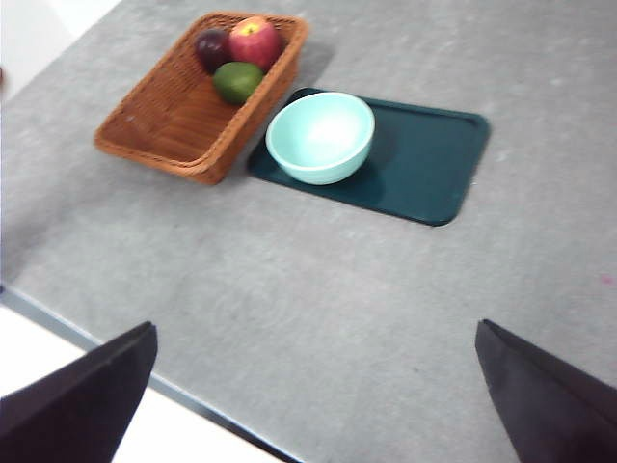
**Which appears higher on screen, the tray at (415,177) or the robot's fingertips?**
the tray at (415,177)

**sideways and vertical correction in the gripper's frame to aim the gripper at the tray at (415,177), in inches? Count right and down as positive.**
4.4, 2.0

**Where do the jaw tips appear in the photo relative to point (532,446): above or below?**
above

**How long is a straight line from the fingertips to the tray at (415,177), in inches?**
15.5

